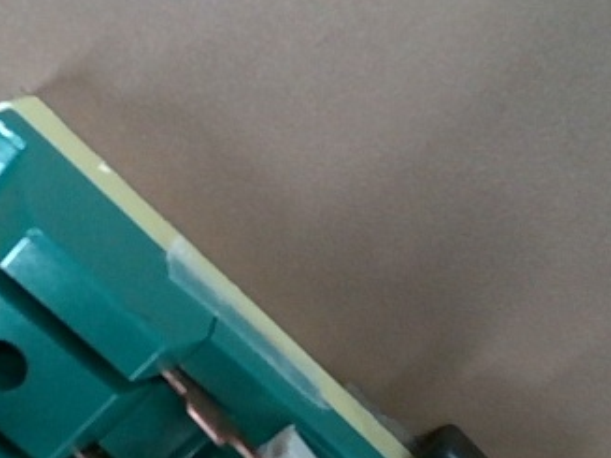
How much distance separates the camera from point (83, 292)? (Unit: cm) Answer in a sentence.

The depth of point (83, 292) is 10.4 cm.

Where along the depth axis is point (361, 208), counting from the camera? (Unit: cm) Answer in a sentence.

The camera is separated from point (361, 208) by 15.0 cm.

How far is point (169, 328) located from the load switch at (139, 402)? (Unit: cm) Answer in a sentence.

The distance separating point (169, 328) and the load switch at (139, 402) is roughly 1.9 cm.

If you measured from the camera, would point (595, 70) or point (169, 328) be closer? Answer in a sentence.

Weighing point (595, 70) against point (169, 328) for camera distance, the nearer is point (169, 328).

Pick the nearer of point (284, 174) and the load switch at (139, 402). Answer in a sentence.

For point (284, 174) versus the load switch at (139, 402), closer to the camera is the load switch at (139, 402).

